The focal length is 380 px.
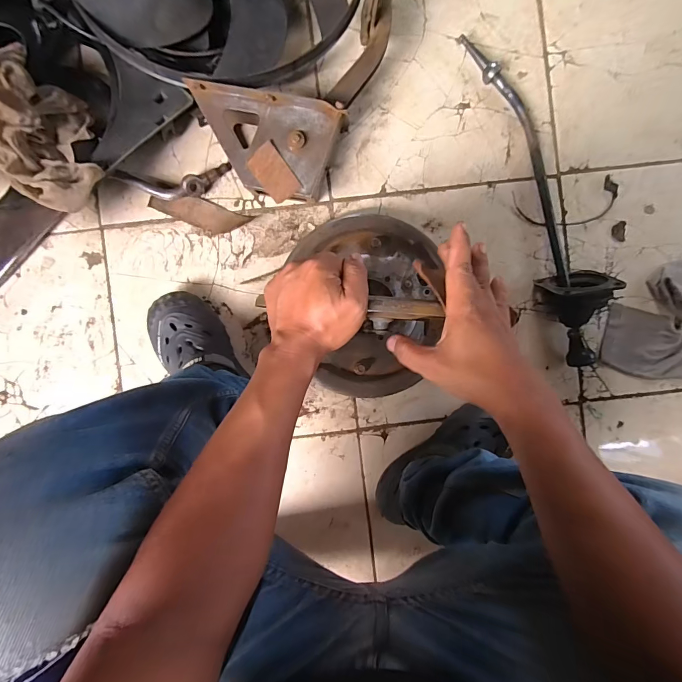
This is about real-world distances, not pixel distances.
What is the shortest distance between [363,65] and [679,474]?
0.853 m

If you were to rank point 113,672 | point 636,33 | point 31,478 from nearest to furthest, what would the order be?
point 113,672, point 31,478, point 636,33

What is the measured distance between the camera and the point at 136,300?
654 mm

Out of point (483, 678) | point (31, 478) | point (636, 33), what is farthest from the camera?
point (636, 33)

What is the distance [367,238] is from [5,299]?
2.043 feet

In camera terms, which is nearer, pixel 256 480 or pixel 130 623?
pixel 130 623

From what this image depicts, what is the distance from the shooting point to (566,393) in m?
0.664

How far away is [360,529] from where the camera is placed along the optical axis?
0.657 metres

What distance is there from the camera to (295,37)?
633mm

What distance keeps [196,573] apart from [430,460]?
0.393m

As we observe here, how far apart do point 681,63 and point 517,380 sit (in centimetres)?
75.6

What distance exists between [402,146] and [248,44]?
0.913 ft

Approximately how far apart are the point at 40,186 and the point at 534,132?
30.38 inches

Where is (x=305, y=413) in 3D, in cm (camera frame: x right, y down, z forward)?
(-6.3, 12.7, 66.0)

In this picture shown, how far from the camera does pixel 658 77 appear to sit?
0.640m

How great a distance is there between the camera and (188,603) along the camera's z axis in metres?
0.223

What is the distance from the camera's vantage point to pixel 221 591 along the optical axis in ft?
0.769

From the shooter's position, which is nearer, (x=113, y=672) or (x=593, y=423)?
(x=113, y=672)

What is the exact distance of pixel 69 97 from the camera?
1.868ft

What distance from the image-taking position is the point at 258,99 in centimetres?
56.8

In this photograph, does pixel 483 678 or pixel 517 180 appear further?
pixel 517 180

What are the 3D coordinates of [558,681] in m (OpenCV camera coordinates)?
(0.172, 0.270, 0.297)

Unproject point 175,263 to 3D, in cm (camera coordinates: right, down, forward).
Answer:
(-28.6, -13.4, 65.7)
